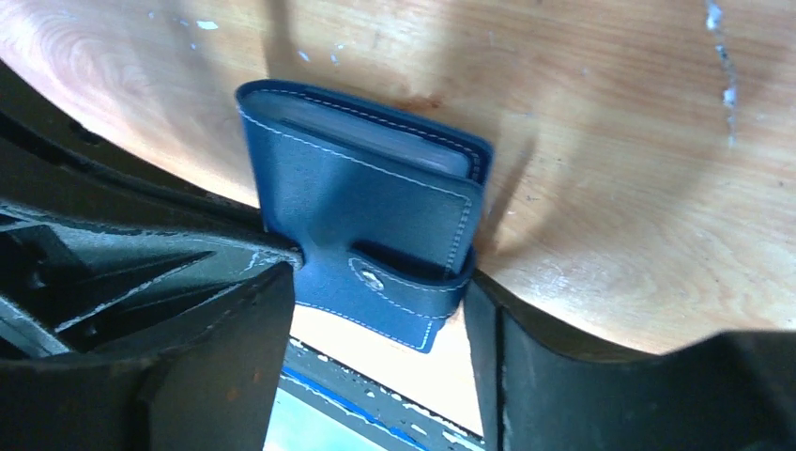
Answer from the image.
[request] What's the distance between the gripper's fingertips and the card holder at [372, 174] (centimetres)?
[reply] 5.0cm
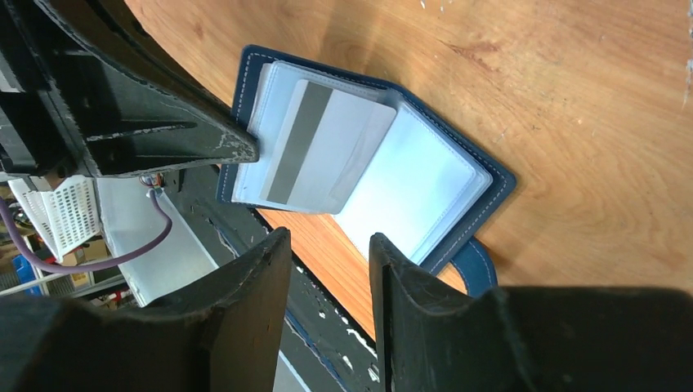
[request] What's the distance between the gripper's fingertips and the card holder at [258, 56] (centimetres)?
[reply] 8.8cm
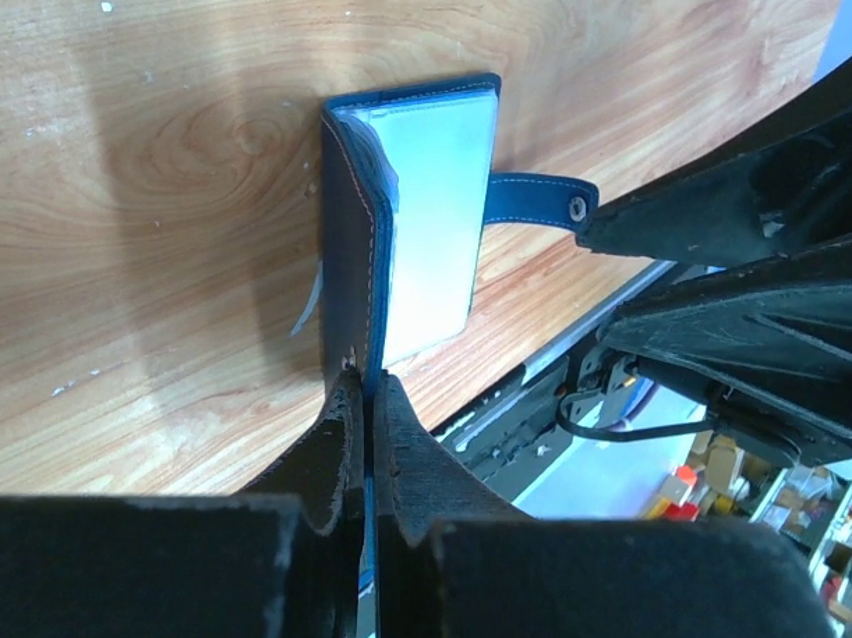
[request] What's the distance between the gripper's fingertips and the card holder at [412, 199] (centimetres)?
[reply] 7.5cm
